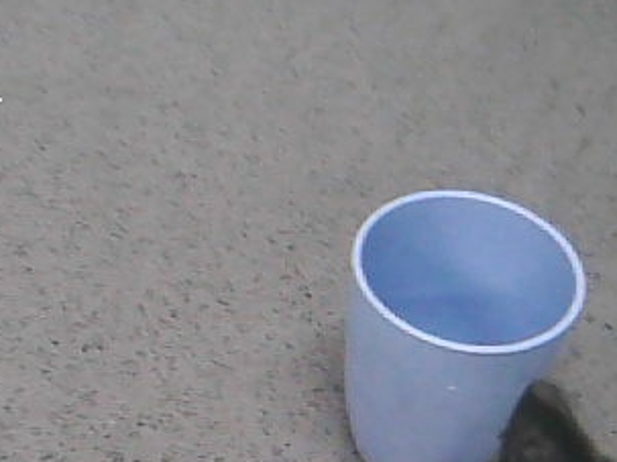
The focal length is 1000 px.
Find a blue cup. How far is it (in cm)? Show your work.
Pixel: (467, 296)
Edge pixels: (365, 458), (508, 202)
Apparent size = sqrt((508 - 365)^2 + (458 - 202)^2) = 293 px
Physical size: about 11.4 cm
Distance from the camera = focal length * physical size / apparent size = 1000 * 11.4 / 293 = 38.9 cm
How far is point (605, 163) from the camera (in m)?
0.552
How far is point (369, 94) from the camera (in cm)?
59.4
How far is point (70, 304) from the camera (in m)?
0.470
